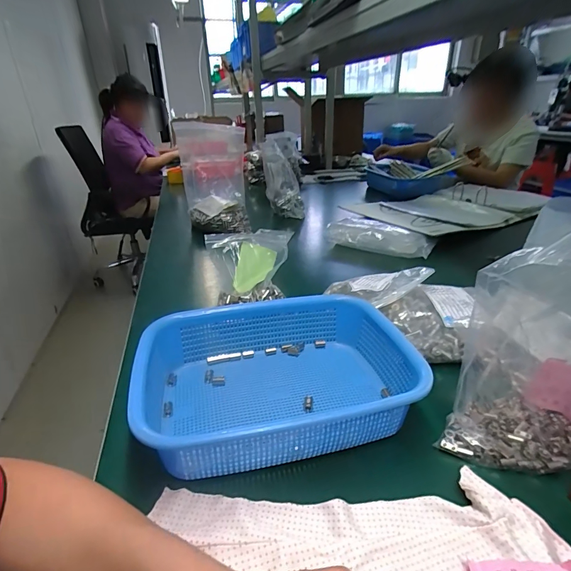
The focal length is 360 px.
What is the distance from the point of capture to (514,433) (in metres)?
0.357

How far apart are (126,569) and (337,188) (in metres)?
1.506

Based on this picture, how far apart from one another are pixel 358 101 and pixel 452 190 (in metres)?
1.237

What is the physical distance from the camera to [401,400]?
0.323m

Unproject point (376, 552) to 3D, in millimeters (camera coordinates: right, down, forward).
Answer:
(69, 202, 273)

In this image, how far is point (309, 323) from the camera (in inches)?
19.59

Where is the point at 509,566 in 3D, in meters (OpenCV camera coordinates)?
(0.160, 0.201, 0.258)

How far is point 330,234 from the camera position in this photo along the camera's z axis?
90.4 centimetres

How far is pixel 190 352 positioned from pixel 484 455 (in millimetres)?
344

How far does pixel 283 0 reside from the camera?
2.208 metres

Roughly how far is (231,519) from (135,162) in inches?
89.51

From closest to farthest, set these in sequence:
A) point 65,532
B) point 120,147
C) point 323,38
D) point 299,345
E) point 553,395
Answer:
point 65,532
point 553,395
point 299,345
point 323,38
point 120,147

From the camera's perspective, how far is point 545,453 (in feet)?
1.114

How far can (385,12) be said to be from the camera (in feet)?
1.836

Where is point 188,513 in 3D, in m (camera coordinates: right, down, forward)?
(-0.081, 0.191, 0.302)

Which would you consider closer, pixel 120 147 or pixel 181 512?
pixel 181 512

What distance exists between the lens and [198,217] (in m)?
0.962

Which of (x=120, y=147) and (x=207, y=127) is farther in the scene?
(x=207, y=127)

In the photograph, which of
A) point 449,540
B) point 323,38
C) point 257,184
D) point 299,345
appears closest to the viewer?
point 449,540

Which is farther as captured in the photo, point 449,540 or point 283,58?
point 283,58

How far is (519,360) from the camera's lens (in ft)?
1.413

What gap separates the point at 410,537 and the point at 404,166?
143.3 cm

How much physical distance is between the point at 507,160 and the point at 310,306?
135.4 centimetres
